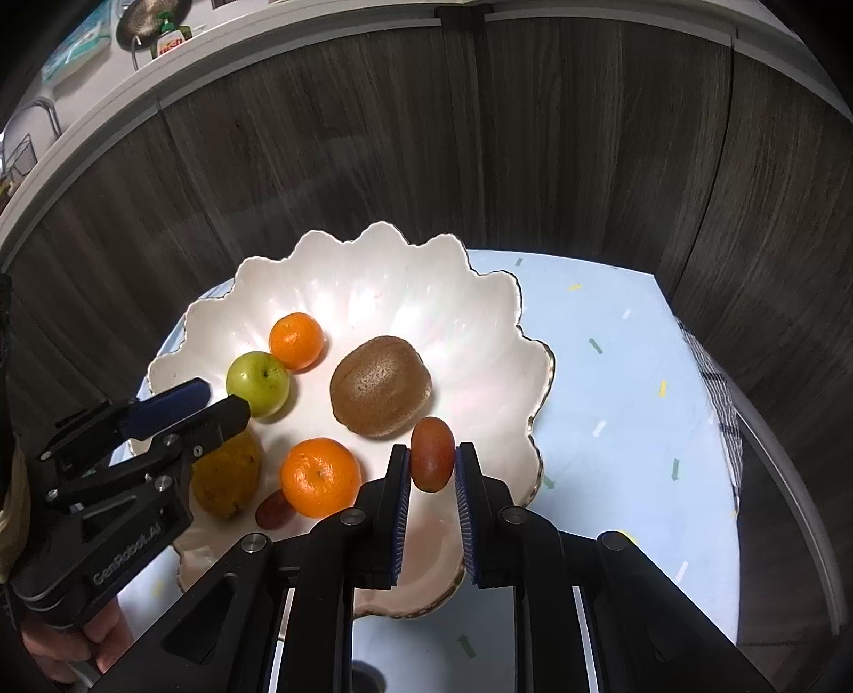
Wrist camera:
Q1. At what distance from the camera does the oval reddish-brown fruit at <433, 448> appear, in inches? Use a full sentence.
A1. In this image, the depth of the oval reddish-brown fruit at <433, 448> is roughly 4.6in.

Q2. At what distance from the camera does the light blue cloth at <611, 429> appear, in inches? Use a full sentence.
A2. In this image, the depth of the light blue cloth at <611, 429> is roughly 7.6in.

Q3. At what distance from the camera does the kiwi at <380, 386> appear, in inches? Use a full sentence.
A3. In this image, the depth of the kiwi at <380, 386> is roughly 7.0in.

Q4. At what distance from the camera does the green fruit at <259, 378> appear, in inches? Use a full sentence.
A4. In this image, the depth of the green fruit at <259, 378> is roughly 7.8in.

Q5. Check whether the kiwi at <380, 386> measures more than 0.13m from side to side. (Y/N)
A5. N.

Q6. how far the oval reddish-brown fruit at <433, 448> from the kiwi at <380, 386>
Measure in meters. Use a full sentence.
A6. A straight line from the oval reddish-brown fruit at <433, 448> to the kiwi at <380, 386> would be 0.071m long.

